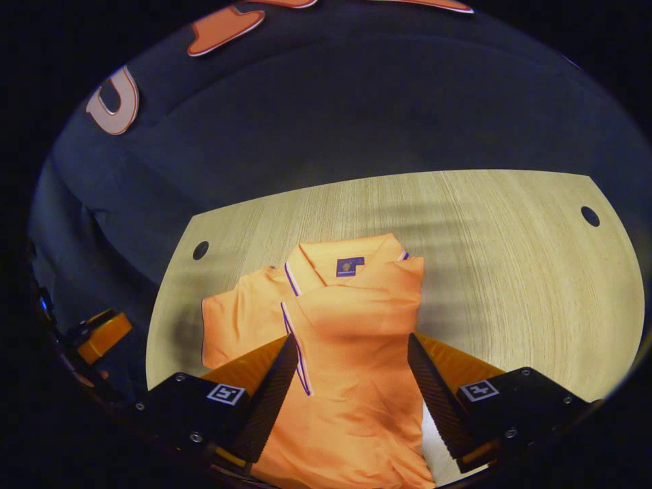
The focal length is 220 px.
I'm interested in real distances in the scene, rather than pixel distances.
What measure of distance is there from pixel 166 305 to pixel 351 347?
1.515ft

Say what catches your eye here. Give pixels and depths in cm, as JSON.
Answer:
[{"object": "orange polo shirt", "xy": [352, 299], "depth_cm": 27.2}, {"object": "wooden table", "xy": [521, 272], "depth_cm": 20.8}]

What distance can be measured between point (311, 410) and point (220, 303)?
10.05 inches

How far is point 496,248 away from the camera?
0.800 feet

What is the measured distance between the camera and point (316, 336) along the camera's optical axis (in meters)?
0.261

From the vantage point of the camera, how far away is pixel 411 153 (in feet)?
1.097

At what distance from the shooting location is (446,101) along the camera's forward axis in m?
0.210

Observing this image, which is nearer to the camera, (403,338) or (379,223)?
(403,338)

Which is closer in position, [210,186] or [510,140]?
[510,140]

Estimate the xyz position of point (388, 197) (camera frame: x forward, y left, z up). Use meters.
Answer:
(0.370, -0.109, 0.095)

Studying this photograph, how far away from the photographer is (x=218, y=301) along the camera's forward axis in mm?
358

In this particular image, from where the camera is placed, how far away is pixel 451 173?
355 millimetres

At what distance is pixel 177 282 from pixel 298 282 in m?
0.354

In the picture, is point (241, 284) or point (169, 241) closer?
point (241, 284)

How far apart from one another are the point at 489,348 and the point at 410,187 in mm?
325

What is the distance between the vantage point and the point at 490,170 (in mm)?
326

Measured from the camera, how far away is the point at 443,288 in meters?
0.245

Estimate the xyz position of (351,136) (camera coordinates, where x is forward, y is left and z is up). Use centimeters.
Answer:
(31.5, -3.7, 19.8)
